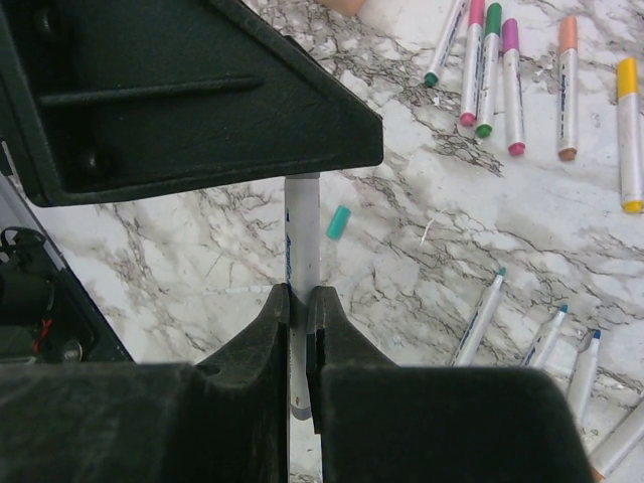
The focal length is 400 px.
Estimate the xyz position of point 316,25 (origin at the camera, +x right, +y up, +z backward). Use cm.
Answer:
(-0.8, 23.1, -41.9)

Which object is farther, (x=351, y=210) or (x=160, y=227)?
(x=160, y=227)

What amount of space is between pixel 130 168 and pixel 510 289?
29.6 centimetres

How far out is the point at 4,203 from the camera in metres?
0.524

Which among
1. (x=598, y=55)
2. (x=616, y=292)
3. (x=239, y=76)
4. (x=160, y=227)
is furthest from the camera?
(x=160, y=227)

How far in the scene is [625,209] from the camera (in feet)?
0.967

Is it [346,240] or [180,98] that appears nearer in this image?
[180,98]

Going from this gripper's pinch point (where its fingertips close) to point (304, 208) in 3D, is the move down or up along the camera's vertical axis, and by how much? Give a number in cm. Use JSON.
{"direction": "up", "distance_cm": 3.0}

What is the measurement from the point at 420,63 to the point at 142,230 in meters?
0.343

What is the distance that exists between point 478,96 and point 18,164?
1.131 ft

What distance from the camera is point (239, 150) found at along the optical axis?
10.3 centimetres

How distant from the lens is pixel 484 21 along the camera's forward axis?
0.358 metres

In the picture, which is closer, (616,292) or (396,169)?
(616,292)

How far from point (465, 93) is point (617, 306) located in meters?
0.207

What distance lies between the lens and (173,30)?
0.093 metres

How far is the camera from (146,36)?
9.3cm

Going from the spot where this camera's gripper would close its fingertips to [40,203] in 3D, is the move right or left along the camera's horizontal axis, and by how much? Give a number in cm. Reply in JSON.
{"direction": "left", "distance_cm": 6.1}

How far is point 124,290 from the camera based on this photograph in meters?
0.441

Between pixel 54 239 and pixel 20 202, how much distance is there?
87 mm

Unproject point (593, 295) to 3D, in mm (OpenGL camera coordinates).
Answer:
(203, -39, -295)

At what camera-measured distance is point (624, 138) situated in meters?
0.299

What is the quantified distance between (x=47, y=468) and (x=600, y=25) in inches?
17.17

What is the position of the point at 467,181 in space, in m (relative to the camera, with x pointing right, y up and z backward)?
(0.123, 0.053, -0.339)

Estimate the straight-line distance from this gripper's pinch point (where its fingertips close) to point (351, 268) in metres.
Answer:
0.213

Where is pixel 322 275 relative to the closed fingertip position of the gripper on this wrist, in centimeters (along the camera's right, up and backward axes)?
(0.6, -1.1, -21.9)

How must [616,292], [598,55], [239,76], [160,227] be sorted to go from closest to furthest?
[239,76] < [616,292] < [598,55] < [160,227]

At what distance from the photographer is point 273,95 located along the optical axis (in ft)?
0.324
